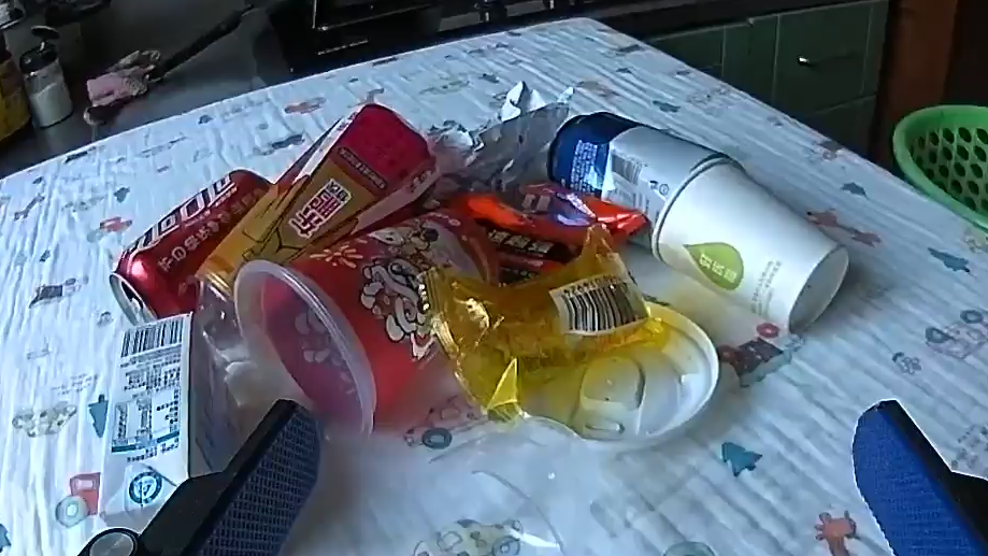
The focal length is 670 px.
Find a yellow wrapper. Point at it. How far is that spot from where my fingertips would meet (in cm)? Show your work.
Where the fingertips would meet: pixel (585, 393), depth ~ 13.1 cm
Yellow wrapper: pixel (550, 323), depth ~ 25.4 cm
Ahead = object depth - fingertip depth = 25.4 - 13.1 = 12.3 cm
Right of the fingertips ~ -1.4 cm
Down from the fingertips ~ 0.5 cm
Straight-line distance = sqrt(ahead**2 + right**2 + down**2) = sqrt(12.3**2 + (-1.4)**2 + 0.5**2) = 12.4 cm
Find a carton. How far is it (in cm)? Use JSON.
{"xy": [153, 419], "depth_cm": 20.7}
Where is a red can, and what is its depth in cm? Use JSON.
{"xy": [180, 240], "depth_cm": 31.6}
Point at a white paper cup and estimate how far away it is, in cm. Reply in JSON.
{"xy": [744, 245], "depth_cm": 31.7}
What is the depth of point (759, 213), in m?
0.324
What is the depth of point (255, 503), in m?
0.084
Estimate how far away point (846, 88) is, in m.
1.232
